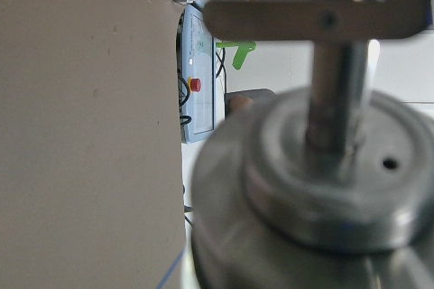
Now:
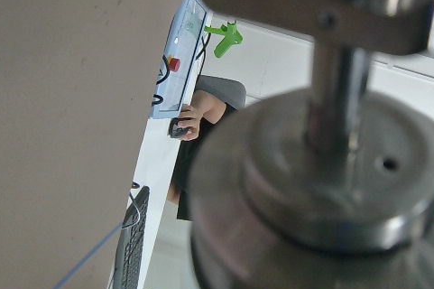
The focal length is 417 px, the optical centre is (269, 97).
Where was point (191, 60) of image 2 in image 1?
[212, 78]
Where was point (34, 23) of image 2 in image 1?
[33, 64]
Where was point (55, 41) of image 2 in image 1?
[60, 77]
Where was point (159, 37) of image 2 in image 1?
[167, 57]
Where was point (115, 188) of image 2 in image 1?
[167, 214]
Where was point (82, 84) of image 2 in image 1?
[101, 116]
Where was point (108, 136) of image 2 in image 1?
[145, 163]
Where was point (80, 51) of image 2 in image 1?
[89, 83]
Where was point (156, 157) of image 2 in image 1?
hidden
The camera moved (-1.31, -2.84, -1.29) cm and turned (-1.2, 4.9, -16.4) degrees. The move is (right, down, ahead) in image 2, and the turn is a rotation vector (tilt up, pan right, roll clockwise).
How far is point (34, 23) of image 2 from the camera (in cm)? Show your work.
In image 1: (33, 64)
Lens distortion: small
With the camera's turn undone = (33, 64) rotated by (1.2, -4.9, 16.4) degrees = (5, -21)
Parallax in y = -21 - 23 = -44 px
Pixels from centre = -21 - 97 = -118 px
Depth = (focal length * move down - pixels from centre * move ahead) / parallax = (417 * (-2.84) - (-118) * (-1.29)) / (-44) = (-1184.28 - 152.22) / (-44) = -1336.5 / (-44) = 30.4 cm
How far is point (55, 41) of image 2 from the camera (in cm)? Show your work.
In image 1: (60, 77)
Lens distortion: small
With the camera's turn undone = (60, 77) rotated by (1.2, -4.9, 16.4) degrees = (30, 1)
Parallax in y = 1 - 41 = -40 px
Pixels from centre = 1 - 97 = -96 px
Depth = (focal length * move down - pixels from centre * move ahead) / parallax = (417 * (-2.84) - (-96) * (-1.29)) / (-40) = (-1184.28 - 123.84) / (-40) = -1308.12 / (-40) = 32.7 cm
